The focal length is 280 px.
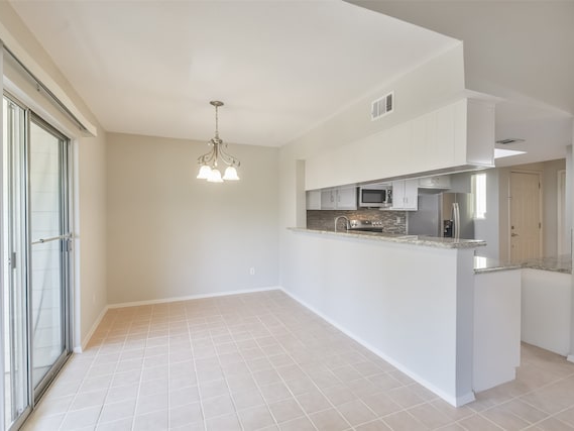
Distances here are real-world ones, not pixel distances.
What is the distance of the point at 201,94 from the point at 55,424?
2928 mm

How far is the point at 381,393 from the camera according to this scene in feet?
7.36

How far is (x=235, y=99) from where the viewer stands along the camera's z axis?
10.00 ft

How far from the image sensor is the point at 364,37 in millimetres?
1966

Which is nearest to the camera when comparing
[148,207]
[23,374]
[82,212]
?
[23,374]

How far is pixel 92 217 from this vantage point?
346cm

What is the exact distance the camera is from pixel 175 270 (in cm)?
462

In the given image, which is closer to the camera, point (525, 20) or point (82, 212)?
point (525, 20)

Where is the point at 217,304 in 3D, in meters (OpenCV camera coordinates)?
(-1.10, 1.39, 4.44)

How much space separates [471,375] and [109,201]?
190 inches

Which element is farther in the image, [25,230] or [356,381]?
[356,381]

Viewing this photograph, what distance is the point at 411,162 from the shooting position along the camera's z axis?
2582mm

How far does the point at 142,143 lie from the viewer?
4.44 metres

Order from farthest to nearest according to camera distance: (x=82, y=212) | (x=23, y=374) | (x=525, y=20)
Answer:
(x=82, y=212), (x=525, y=20), (x=23, y=374)

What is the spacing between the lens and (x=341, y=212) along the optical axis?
210 inches

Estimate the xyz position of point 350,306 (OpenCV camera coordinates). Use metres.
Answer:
(0.74, 1.06, 3.31)

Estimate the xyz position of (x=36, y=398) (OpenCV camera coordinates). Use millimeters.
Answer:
(-1904, 1388, 2140)

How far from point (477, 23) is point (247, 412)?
10.8 ft

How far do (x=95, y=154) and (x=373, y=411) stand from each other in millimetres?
4103

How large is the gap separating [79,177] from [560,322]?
5.10 meters

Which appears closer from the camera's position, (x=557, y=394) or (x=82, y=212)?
(x=557, y=394)

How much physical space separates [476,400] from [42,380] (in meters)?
3.45

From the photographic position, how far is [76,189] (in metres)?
2.88
